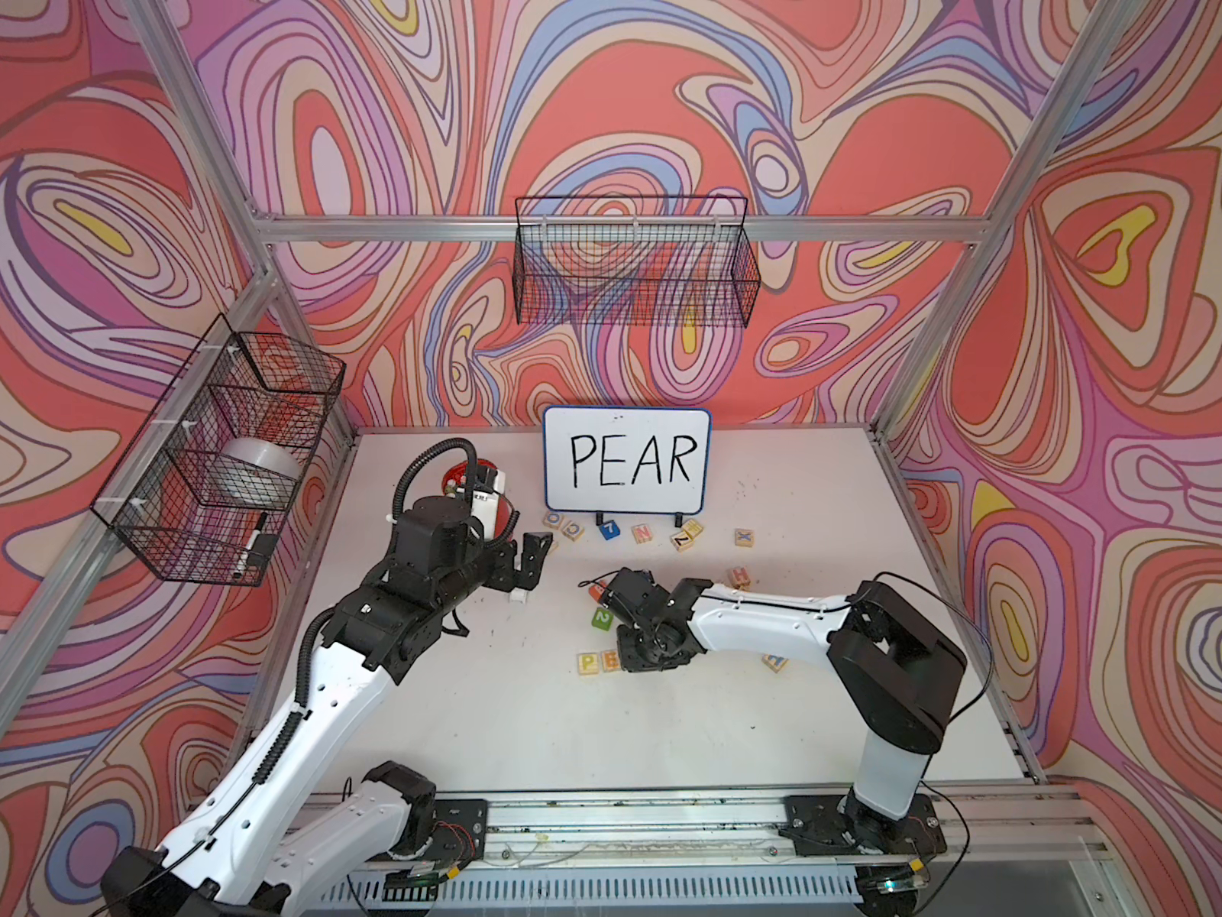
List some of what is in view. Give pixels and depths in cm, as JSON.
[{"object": "white tape roll in basket", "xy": [249, 471], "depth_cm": 70.8}]
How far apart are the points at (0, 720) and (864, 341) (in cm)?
132.5
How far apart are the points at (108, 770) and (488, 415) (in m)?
0.831
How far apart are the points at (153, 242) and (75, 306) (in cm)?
16.3
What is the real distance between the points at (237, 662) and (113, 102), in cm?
76.4
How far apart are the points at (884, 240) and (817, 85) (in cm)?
28.9
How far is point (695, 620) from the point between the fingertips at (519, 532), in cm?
25.8
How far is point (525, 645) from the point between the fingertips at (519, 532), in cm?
26.7
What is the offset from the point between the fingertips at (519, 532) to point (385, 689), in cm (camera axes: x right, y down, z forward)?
-8.4, 11.4, -25.8
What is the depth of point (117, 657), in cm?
66.6
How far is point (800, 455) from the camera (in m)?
1.187
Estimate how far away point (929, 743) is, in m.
0.468
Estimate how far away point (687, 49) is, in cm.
75.9
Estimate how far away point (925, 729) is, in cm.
45.9
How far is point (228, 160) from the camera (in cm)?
82.3
